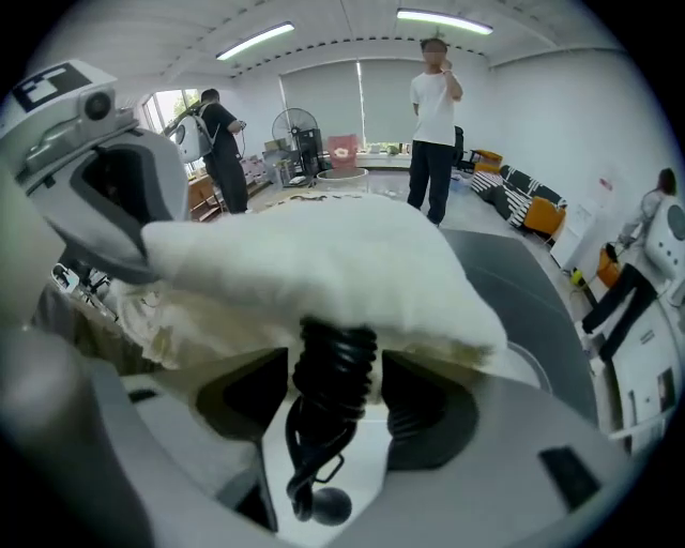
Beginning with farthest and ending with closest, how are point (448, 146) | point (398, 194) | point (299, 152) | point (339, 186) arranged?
1. point (299, 152)
2. point (398, 194)
3. point (339, 186)
4. point (448, 146)

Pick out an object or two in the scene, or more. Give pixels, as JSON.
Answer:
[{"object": "bag", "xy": [321, 262]}]

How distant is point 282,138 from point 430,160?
12.002ft

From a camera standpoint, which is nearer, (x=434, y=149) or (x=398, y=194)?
(x=434, y=149)

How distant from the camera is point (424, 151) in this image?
44.21 inches

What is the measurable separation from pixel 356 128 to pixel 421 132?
104.36 inches

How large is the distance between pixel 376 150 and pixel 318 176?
7.830ft

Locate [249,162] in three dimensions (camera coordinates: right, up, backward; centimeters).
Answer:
(-197.3, 261.7, -310.2)

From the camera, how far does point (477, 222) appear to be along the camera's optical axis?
5.118ft

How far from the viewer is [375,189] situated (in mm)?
2409

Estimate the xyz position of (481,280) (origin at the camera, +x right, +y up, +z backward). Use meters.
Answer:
(0.200, -0.011, -0.174)

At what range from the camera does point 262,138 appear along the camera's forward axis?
3117mm

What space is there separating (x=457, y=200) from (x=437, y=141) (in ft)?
4.834

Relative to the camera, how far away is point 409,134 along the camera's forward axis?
2.686 m

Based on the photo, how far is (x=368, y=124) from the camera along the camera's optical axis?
2694 millimetres

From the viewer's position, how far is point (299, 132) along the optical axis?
7.744ft

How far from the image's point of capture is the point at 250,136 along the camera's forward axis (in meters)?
3.064
